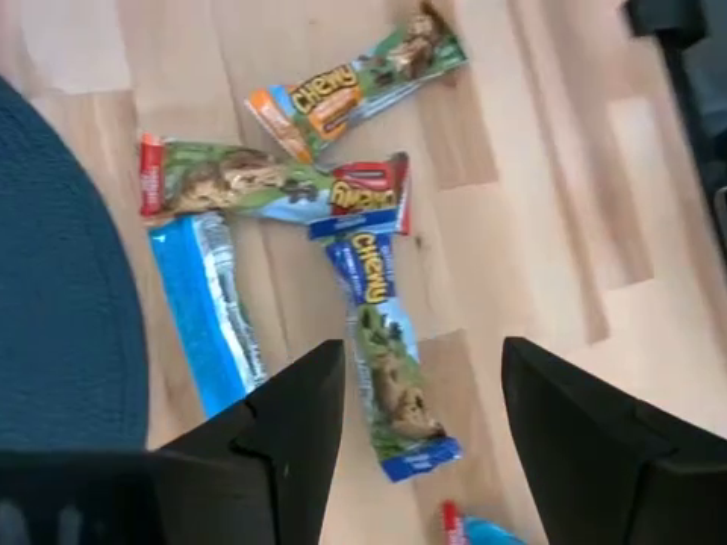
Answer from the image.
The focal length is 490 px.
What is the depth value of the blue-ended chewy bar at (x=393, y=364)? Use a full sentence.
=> The blue-ended chewy bar at (x=393, y=364) has a depth from the camera of 22.2 centimetres.
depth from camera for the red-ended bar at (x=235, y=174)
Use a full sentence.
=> The image puts the red-ended bar at (x=235, y=174) at a depth of 21.7 centimetres.
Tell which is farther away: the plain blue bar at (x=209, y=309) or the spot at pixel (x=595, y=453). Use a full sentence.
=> Between the spot at pixel (x=595, y=453) and the plain blue bar at (x=209, y=309), the one that lies farther from the camera is the plain blue bar at (x=209, y=309).
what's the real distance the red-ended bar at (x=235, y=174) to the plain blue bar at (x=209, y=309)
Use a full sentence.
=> Taking depth into account, the red-ended bar at (x=235, y=174) and the plain blue bar at (x=209, y=309) are 6.0 centimetres apart.
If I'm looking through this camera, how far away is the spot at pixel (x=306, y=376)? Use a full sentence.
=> The spot at pixel (x=306, y=376) is at a depth of 8.4 centimetres.
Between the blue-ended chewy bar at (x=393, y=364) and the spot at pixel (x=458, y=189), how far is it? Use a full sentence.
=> Measured point to point, the spot at pixel (x=458, y=189) and the blue-ended chewy bar at (x=393, y=364) are 10.4 centimetres apart.
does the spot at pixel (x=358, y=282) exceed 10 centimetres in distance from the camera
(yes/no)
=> Yes
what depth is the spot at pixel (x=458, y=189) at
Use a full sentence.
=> From where the picture was taken, the spot at pixel (x=458, y=189) is about 26.6 centimetres away.
